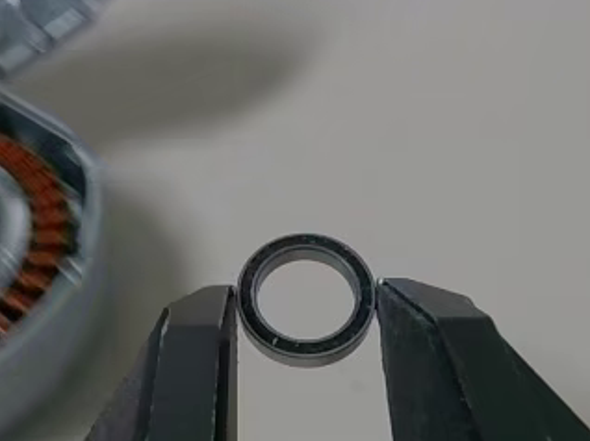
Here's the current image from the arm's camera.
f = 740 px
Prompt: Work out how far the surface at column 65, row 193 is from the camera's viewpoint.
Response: About 173 mm from the camera.

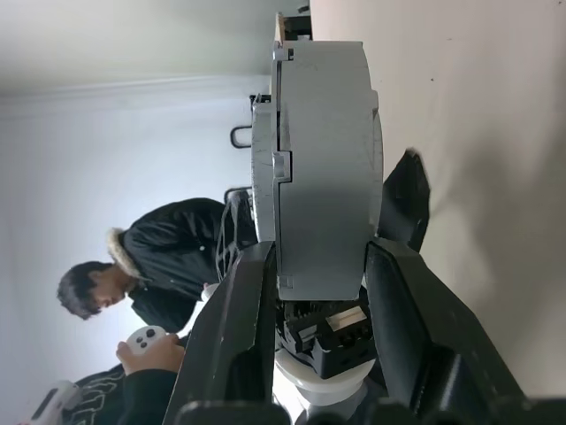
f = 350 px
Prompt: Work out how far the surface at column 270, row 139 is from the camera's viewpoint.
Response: About 96 mm from the camera.

